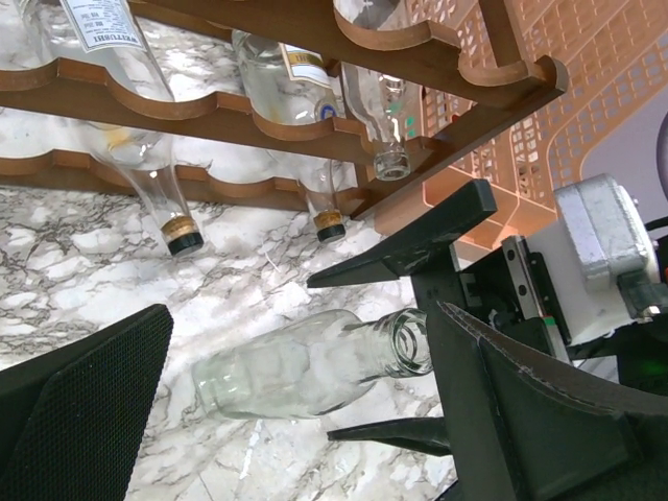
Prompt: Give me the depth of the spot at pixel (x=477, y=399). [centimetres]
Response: 10.6 centimetres.

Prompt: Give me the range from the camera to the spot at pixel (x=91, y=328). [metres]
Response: 0.356 metres.

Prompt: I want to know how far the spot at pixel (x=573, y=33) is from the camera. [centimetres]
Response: 57.1 centimetres.

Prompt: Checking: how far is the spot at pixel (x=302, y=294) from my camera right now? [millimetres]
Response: 471 millimetres.

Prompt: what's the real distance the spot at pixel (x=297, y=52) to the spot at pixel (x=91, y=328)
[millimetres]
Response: 320 millimetres.

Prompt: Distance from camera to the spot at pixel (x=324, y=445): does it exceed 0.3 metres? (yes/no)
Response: Yes.

